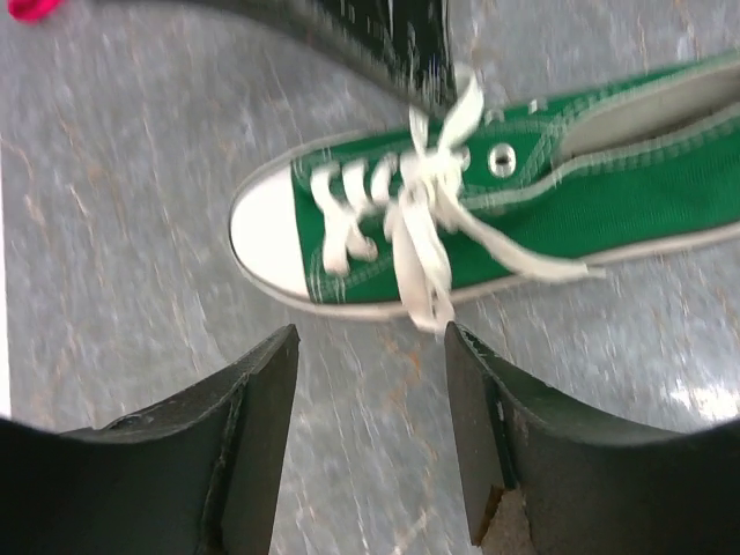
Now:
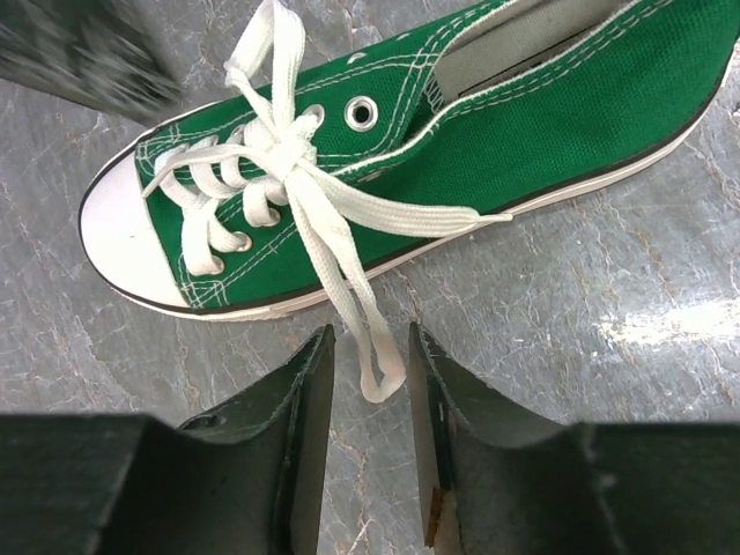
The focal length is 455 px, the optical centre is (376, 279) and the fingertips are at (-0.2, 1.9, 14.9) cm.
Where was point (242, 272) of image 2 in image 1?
[363, 275]
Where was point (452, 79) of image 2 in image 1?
[579, 141]
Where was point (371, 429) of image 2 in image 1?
[445, 428]
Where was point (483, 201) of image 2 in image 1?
[583, 244]
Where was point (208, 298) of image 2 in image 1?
[328, 293]
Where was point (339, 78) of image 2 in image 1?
[488, 128]
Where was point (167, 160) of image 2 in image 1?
[322, 173]
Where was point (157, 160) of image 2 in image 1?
[313, 172]
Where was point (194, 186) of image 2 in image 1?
[342, 197]
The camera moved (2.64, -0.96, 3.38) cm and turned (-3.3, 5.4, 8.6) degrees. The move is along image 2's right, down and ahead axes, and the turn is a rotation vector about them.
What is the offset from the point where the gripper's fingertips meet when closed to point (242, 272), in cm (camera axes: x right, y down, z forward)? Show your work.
Same point in image 1: (363, 275)
Lens distortion: small
With the camera's turn undone = (363, 275) rotated by (3.3, -5.4, -8.6) degrees = (317, 254)
Parallax in x = 317 - 242 = 75 px
Pixels from centre = 317 - 376 = -59 px
Depth = (focal length * move right - pixels from centre * move ahead) / parallax = (455 * 2.64 - (-59) * 3.38) / 75 = (1201.2 - (-199.42)) / 75 = 1400.62 / 75 = 18.7 cm
Right of the camera = (x - centre x) * depth / focal length = (242 - 376) * 18.7 / 455 = -5.5 cm
Down from the camera = (y - centre y) * depth / focal length = (272 - 279) * 18.7 / 455 = -0.3 cm
Offset = (right, down, depth) - fingertips = (-5.5, -0.3, 18.7) - (-0.2, 1.9, 14.9) = (-5.3, -2.2, 3.8) cm
Between the fingers? no
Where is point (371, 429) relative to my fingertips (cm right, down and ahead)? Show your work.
Same point in image 1: (445, 428)
Lens distortion: small
With the camera's turn undone = (445, 428) rotated by (3.3, -5.4, -8.6) degrees = (420, 390)
Parallax in x = 420 - 371 = 49 px
Pixels from centre = 420 - 376 = 44 px
Depth = (focal length * move right - pixels from centre * move ahead) / parallax = (455 * 2.64 - 44 * 3.38) / 49 = (1201.2 - 148.72) / 49 = 1052.48 / 49 = 21.5 cm
Right of the camera = (x - centre x) * depth / focal length = (371 - 376) * 21.5 / 455 = -0.2 cm
Down from the camera = (y - centre y) * depth / focal length = (429 - 279) * 21.5 / 455 = 7.1 cm
Offset = (right, down, depth) - fingertips = (-0.2, 7.1, 21.5) - (-0.2, 1.9, 14.9) = (0.0, 5.2, 6.6) cm
Between the fingers? no
